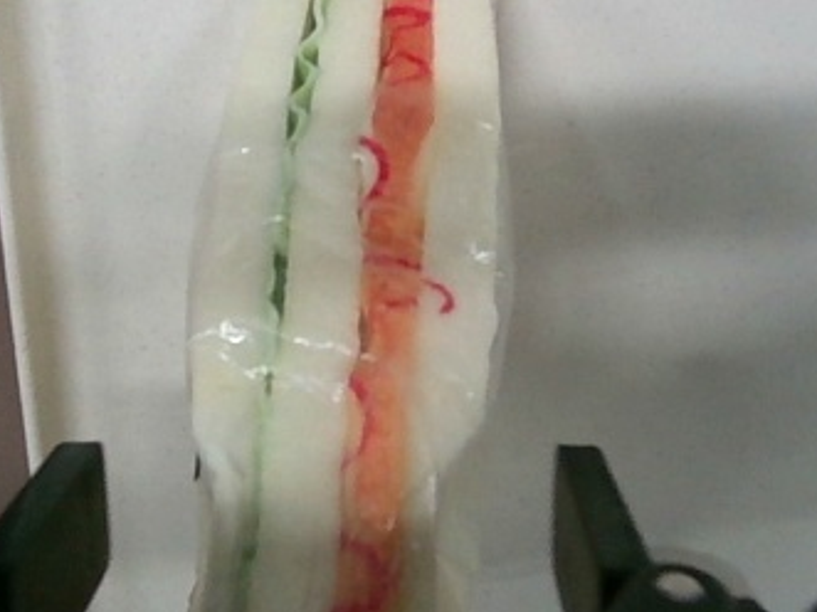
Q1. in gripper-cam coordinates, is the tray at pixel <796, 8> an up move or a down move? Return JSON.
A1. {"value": "up"}

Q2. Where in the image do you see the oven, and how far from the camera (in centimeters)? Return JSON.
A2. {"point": null, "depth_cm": null}

